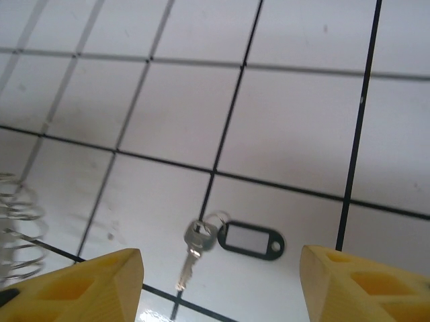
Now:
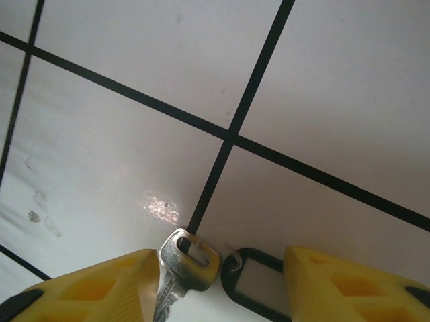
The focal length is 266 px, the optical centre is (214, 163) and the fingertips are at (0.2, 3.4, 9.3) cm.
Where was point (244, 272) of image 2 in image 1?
[229, 232]
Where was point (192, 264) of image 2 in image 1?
[202, 238]
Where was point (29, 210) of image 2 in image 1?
[107, 233]
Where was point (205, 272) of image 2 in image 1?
[210, 239]
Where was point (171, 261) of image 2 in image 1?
[190, 239]
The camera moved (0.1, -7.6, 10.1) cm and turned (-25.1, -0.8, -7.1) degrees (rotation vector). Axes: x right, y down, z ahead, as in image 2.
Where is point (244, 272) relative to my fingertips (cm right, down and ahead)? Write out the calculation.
Match in image 1: (229, 232)
Lens distortion: small
With the camera's turn undone = (229, 232) rotated by (25.1, 0.8, 7.1) degrees = (231, 115)
Parallax in y = 115 − 272 = -157 px
Pixels from centre = 115 − 163 = -48 px
Depth = (focal length × move down − pixels from centre × move ahead) ÷ parallax = (266 × (-7.6) − (-48) × 10.1) ÷ (-157) = (-2021.6 − (-484.8)) ÷ (-157) = -1536.8 ÷ (-157) = 9.8 cm
Right of the camera = (x − centre x) × depth ÷ focal length = (244 − 214) × 9.8 ÷ 266 = 1.1 cm
Down from the camera = (y − centre y) × depth ÷ focal length = (272 − 163) × 9.8 ÷ 266 = 4.0 cm
From the fingertips = (right, down, depth) − fingertips = (1.1, 4.0, 9.8) − (0.2, 3.4, 9.3) = (0.9, 0.6, 0.5) cm
Between the fingers? yes
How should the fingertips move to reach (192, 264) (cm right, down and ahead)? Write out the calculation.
Match in image 1: (202, 238)
Lens distortion: small
With the camera's turn undone = (202, 238) rotated by (25.1, 0.8, 7.1) degrees = (204, 118)
Parallax in y = 118 − 264 = -146 px
Pixels from centre = 118 − 163 = -45 px
Depth = (focal length × move down − pixels from centre × move ahead) ÷ parallax = (266 × (-7.6) − (-45) × 10.1) ÷ (-146) = (-2021.6 − (-454.5)) ÷ (-146) = -1567.1 ÷ (-146) = 10.7 cm
Right of the camera = (x − centre x) × depth ÷ focal length = (192 − 214) × 10.7 ÷ 266 = -0.9 cm
Down from the camera = (y − centre y) × depth ÷ focal length = (264 − 163) × 10.7 ÷ 266 = 4.1 cm
From the fingertips = (right, down, depth) − fingertips = (-0.9, 4.1, 10.7) − (0.2, 3.4, 9.3) = (-1.1, 0.7, 1.4) cm
Between the fingers? maybe
